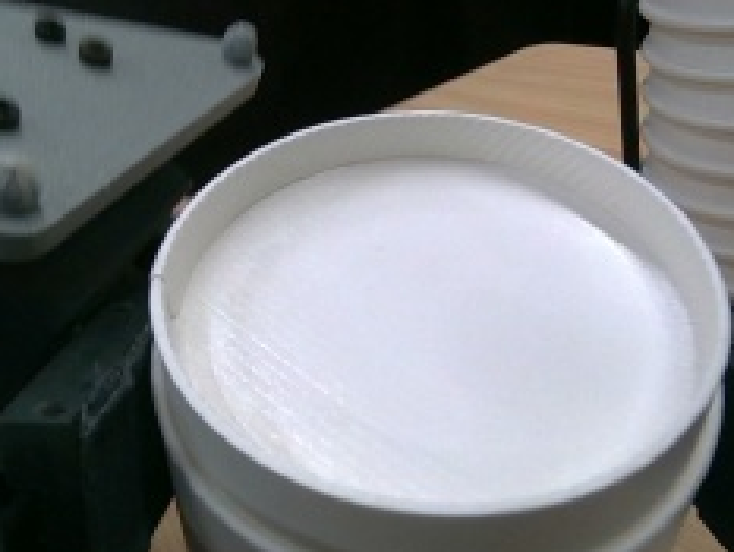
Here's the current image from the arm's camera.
[request] Range to the spot at (647, 528)?
A. 11.5 cm
B. 21.1 cm
C. 6.3 cm
D. 38.7 cm
[reply] C
[request] Range to the spot at (669, 405)?
A. 6.7 cm
B. 14.5 cm
C. 31.2 cm
[reply] A
[request] Range to the spot at (222, 525)?
A. 6.3 cm
B. 3.3 cm
[reply] A
[request] Range to the spot at (253, 515)?
A. 6.2 cm
B. 2.0 cm
C. 3.5 cm
[reply] A
[request] Range to the spot at (118, 376)?
A. 15.0 cm
B. 7.0 cm
[reply] B
